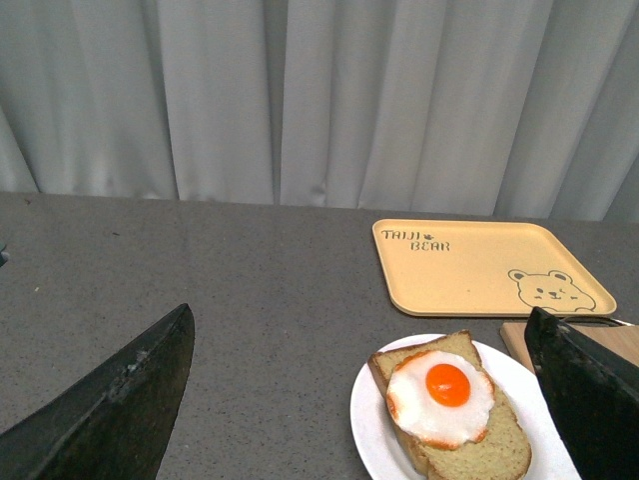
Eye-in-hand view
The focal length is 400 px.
The surface at [383, 193]: how much farther than the surface at [121, 359]?
Answer: 25.3 inches
Which is closest to the camera between the surface at [357, 350] and the surface at [213, 420]?
Answer: the surface at [213, 420]
what is distance between the surface at [239, 341] and the surface at [127, 251]
Answer: 10.2 inches
how far away is the surface at [239, 341] from the camera in this shot
Answer: 18.0 inches
Figure out whether the surface at [250, 415] or the surface at [127, 251] is nearer the camera.
Answer: the surface at [250, 415]
